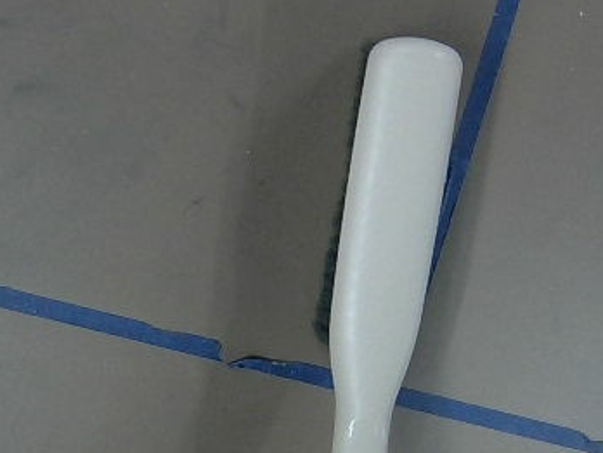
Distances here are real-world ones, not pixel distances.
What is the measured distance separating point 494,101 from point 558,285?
0.313 ft

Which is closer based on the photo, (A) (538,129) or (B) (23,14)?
(B) (23,14)

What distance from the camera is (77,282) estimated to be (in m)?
0.368

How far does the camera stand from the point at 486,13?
0.374 meters

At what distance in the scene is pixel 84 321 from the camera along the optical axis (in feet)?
1.216

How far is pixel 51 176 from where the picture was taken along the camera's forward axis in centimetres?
36.0

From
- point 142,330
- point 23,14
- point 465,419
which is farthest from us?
point 465,419

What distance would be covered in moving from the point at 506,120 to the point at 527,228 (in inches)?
2.06

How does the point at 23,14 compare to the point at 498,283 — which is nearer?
the point at 23,14

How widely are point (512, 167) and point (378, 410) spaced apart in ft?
0.437

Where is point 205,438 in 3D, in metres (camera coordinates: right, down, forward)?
(-0.047, 0.103, 0.386)

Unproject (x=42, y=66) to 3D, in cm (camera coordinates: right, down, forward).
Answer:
(-11.5, -7.1, 35.3)

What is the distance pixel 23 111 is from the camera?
354mm

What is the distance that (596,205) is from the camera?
39.4 centimetres

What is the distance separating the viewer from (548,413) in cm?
40.7

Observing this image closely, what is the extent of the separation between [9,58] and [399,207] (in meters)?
0.183

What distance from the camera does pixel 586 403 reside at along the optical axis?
16.07 inches

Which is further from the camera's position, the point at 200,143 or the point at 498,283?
the point at 498,283

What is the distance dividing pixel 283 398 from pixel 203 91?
151 mm

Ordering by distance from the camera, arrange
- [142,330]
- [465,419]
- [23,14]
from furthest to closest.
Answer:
[465,419] → [142,330] → [23,14]

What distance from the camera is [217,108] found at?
365 mm

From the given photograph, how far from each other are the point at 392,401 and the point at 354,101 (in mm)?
136

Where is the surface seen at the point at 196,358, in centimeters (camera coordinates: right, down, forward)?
(-5.0, 6.3, 38.0)
